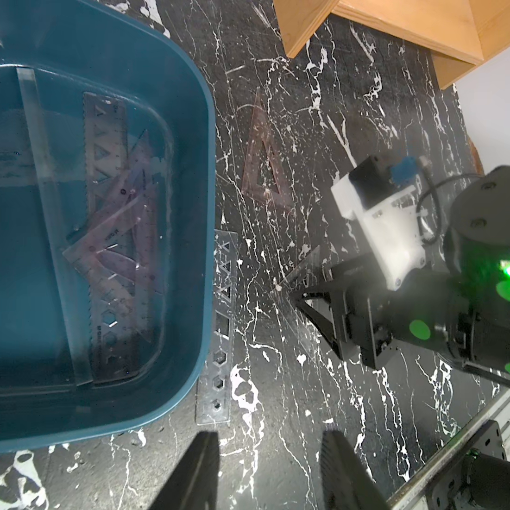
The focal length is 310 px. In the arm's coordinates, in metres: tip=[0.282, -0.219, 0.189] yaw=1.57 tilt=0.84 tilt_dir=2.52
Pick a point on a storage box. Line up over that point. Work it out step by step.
Storage box: at (147, 405)
Spot straight below the gripper: (165, 389)
Gap right in the picture ≈ -0.010 m
Gap up in the picture ≈ -0.008 m
Picture right, in the arm's axes = (cos(yaw), sin(yaw)) = (cos(1.57), sin(1.57)) = (0.001, 1.000)
Picture up, in the arm's axes = (-sin(yaw), cos(yaw)) = (-1.000, 0.001)
Move = gap right × picture right + gap up × picture up = -0.010 × (0.001, 1.000) + (-0.008) × (-1.000, 0.001) = (0.008, -0.010) m
Goal = tip + move = (0.282, -0.219) + (0.008, -0.010) = (0.290, -0.229) m
Distance to move = √(0.008² + (-0.010)²) = 0.013 m
Lined up before the move (within 0.02 m)? 0.013 < 0.02, so yes
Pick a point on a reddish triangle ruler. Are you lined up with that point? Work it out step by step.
Reddish triangle ruler: at (262, 159)
Spot straight below the gripper: (165, 389)
Gap right in the picture ≈ 0.103 m
Gap up in the picture ≈ 0.203 m
Picture right, in the arm's axes = (cos(yaw), sin(yaw)) = (cos(1.57), sin(1.57)) = (0.001, 1.000)
Picture up, in the arm's axes = (-sin(yaw), cos(yaw)) = (-1.000, 0.001)
Move = gap right × picture right + gap up × picture up = 0.103 × (0.001, 1.000) + 0.203 × (-1.000, 0.001) = (-0.203, 0.103) m
Goal = tip + move = (0.282, -0.219) + (-0.203, 0.103) = (0.079, -0.116) m
Distance to move = √((-0.203)² + 0.103²) = 0.228 m
Lined up (within 0.02 m)? 0.228 ≥ 0.02, so no
